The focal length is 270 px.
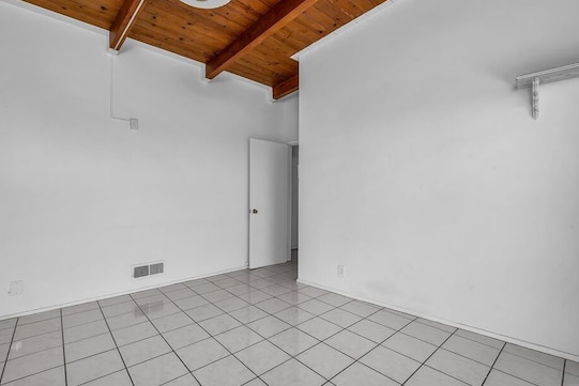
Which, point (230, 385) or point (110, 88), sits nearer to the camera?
point (230, 385)

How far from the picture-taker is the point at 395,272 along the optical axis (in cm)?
291

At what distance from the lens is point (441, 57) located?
2634 mm

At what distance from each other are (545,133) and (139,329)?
3.72 metres

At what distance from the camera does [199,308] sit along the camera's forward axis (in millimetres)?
2879

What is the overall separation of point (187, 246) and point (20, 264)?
1.75m

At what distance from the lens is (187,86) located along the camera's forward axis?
3.86 m

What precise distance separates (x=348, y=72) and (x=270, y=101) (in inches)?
76.9

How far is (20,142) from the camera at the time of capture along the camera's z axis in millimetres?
2582

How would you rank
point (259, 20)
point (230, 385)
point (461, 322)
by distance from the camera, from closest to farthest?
point (230, 385) → point (461, 322) → point (259, 20)

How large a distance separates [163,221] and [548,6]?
14.2ft

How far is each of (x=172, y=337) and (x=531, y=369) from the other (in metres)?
2.71

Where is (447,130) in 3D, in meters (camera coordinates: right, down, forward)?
(1.45, -0.58, 2.59)

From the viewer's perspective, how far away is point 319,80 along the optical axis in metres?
3.66

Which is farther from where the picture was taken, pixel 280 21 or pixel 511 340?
pixel 280 21

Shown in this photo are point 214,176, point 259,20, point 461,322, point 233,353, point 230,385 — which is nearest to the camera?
point 230,385

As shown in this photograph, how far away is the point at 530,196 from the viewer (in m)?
2.20

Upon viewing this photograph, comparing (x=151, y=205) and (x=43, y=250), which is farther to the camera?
(x=151, y=205)

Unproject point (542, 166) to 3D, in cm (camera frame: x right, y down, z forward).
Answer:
(190, -20, 216)

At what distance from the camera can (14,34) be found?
2581 mm

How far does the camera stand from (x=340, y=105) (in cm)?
342

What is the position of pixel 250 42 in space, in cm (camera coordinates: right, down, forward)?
(-47, -177, 315)

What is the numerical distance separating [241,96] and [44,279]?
11.7 feet
